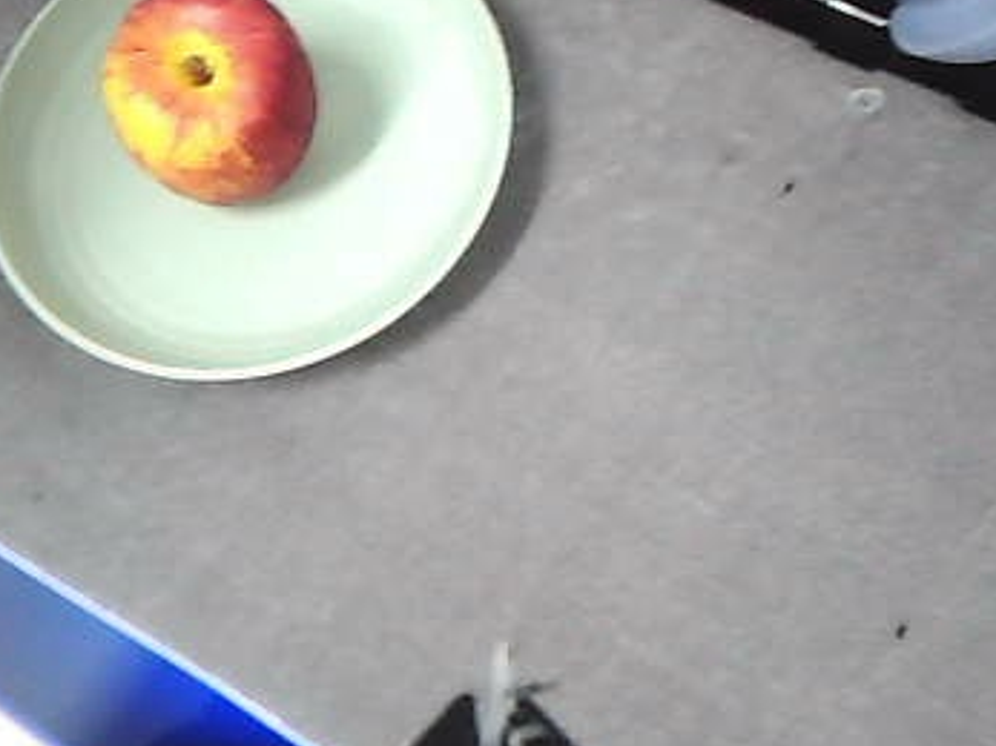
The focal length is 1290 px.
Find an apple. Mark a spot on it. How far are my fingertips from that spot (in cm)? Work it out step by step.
Where the fingertips would meet: pixel (495, 727), depth ≈ 13.4 cm
Apple: pixel (208, 78), depth ≈ 44.2 cm
Forward = object depth - fingertip depth = 44.2 - 13.4 = 30.8 cm
Right of the fingertips ≈ -9.8 cm
Down from the fingertips ≈ -16.2 cm
Total distance = sqrt(forward^2 + right^2 + down^2) = sqrt(30.8^2 + (-9.8)^2 + (-16.2)^2) = 36.2 cm
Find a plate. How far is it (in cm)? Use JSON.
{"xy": [165, 282], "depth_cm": 48.1}
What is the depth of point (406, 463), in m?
0.45
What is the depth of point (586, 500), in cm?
44.3
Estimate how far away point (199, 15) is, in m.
0.44
